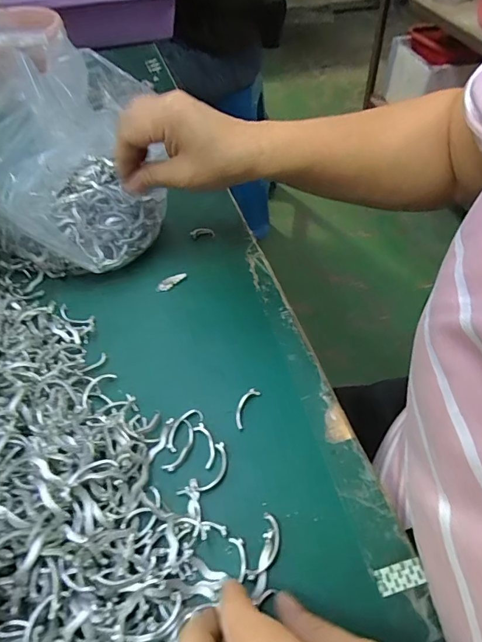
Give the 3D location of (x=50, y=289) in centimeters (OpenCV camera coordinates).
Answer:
(-17.5, -2.9, 39.3)

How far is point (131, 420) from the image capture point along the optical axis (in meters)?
0.304

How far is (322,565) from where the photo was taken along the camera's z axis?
244 mm

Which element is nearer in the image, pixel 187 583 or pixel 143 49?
pixel 187 583

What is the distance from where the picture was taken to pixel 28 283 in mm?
398

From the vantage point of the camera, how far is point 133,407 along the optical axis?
0.310 metres

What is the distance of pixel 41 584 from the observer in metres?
0.230

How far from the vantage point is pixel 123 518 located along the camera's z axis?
0.259 metres

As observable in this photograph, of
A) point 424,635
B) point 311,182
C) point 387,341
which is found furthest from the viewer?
point 387,341

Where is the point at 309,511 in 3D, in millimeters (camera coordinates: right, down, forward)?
(42, 117, 261)

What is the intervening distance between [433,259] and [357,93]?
1.246m

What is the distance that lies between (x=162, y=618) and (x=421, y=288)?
1.199 metres

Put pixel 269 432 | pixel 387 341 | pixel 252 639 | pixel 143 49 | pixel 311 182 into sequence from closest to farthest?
pixel 252 639, pixel 269 432, pixel 311 182, pixel 143 49, pixel 387 341

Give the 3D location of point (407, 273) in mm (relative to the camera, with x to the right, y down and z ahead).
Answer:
(500, -142, 1254)

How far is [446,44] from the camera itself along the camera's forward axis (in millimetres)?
1255

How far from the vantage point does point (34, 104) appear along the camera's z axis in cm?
43.2

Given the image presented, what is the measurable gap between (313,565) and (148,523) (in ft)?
0.330

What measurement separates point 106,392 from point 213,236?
0.618 feet

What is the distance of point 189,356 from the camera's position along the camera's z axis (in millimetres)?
341

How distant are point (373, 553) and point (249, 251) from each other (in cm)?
27.0

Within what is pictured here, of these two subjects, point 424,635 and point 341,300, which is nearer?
point 424,635

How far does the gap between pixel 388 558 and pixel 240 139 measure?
29.8 cm

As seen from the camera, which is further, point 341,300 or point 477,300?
point 341,300
